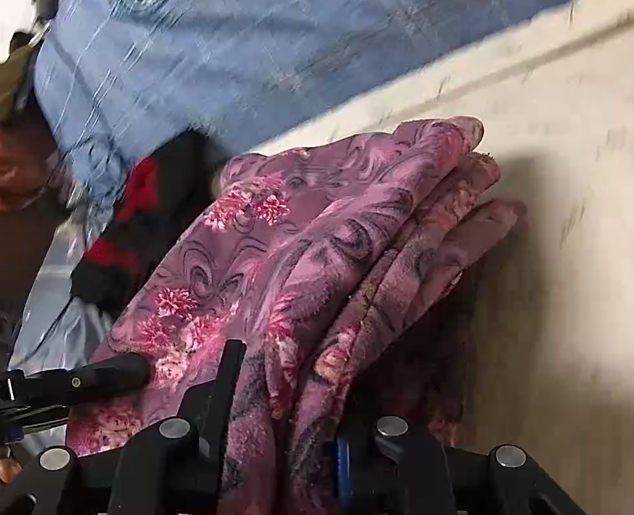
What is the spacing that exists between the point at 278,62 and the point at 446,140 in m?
0.296

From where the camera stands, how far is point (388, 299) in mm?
110

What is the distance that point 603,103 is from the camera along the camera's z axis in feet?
0.579

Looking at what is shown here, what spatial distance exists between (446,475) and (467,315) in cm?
12.6

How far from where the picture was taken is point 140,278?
1.759 ft

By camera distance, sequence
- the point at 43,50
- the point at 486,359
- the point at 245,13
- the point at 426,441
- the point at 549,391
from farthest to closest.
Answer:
the point at 43,50, the point at 245,13, the point at 486,359, the point at 549,391, the point at 426,441

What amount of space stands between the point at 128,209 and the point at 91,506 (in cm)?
57.0

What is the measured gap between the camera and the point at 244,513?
7.2cm

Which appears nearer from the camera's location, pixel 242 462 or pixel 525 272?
pixel 242 462

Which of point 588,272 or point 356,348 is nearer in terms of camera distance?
point 356,348

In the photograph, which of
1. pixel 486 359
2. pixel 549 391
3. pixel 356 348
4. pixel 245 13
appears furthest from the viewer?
pixel 245 13

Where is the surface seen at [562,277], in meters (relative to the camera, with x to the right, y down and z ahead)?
(0.112, 0.010, 0.157)

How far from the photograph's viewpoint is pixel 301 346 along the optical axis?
0.313 ft

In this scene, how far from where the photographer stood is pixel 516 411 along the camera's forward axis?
0.467 ft

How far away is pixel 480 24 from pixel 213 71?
0.300 meters

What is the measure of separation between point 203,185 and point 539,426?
1.599 ft

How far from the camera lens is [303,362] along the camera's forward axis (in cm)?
9.5

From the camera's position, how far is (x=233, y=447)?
7.9cm

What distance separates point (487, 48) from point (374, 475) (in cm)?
32.4

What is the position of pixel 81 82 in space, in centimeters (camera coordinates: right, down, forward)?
(-39.1, -29.7, 54.0)

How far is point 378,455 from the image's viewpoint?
76 mm

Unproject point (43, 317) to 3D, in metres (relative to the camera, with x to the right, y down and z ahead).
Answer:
(-0.493, 0.114, 0.597)

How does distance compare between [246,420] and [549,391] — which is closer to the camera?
[246,420]
